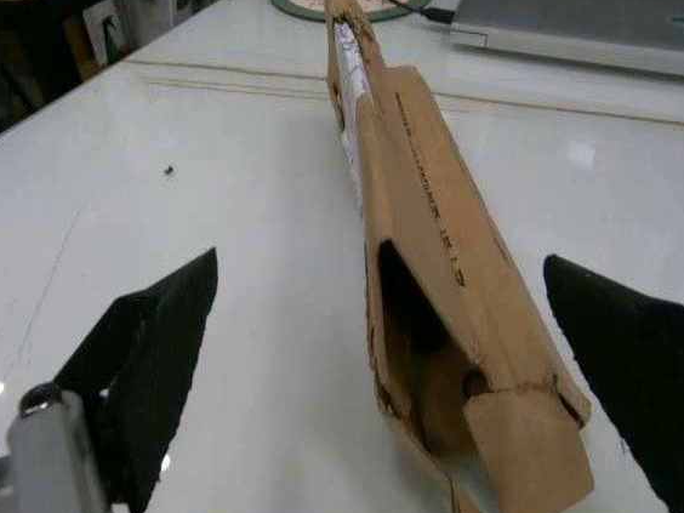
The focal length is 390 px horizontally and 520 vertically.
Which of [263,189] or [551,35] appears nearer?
[263,189]

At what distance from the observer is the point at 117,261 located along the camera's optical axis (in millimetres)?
213

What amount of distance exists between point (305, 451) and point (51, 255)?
17.2cm

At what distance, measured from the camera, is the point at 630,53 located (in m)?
0.332

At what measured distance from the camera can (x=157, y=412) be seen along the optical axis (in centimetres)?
8.4

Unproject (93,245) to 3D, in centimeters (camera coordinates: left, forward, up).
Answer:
(14.0, 22.0, 0.5)

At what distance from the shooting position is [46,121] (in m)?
0.315

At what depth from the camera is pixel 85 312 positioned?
0.191m

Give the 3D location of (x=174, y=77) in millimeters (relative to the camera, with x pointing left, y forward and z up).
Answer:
(154, 359, 124)

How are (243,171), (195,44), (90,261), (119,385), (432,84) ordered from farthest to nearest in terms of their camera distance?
(195,44), (432,84), (243,171), (90,261), (119,385)

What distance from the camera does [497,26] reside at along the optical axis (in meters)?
0.368

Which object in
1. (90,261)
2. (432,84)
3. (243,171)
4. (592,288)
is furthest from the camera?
(432,84)

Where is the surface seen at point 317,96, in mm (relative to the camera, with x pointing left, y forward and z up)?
(20, 328, 100)

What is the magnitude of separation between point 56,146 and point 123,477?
29.1 centimetres

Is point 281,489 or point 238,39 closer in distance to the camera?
point 281,489

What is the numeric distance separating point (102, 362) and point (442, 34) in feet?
1.359

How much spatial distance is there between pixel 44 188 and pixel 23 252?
0.176 ft

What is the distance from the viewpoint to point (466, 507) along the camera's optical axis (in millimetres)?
126

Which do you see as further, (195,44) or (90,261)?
(195,44)

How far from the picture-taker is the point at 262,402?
0.161m

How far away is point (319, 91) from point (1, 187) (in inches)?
9.14

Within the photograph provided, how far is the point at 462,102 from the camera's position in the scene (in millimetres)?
314

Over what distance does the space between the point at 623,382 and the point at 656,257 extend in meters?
0.153
